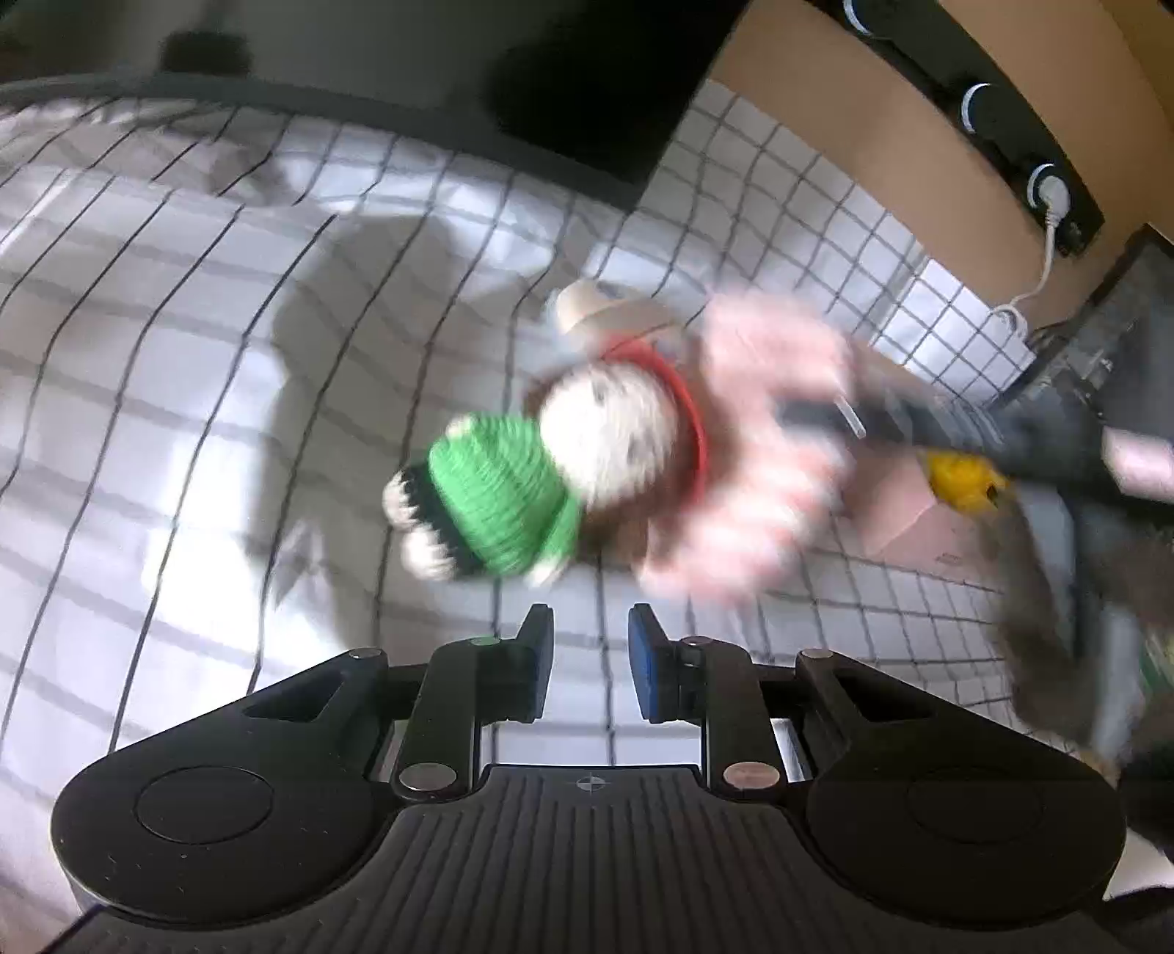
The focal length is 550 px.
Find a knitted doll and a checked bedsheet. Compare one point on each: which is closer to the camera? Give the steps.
Knitted doll: at (558, 456), depth: about 20.5 cm
Checked bedsheet: at (221, 331), depth: about 17.7 cm
Comparison: 17.7 < 20.5
Closer: checked bedsheet
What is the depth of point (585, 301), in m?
0.313
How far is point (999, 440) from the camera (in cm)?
12.6
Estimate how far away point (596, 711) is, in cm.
20.2
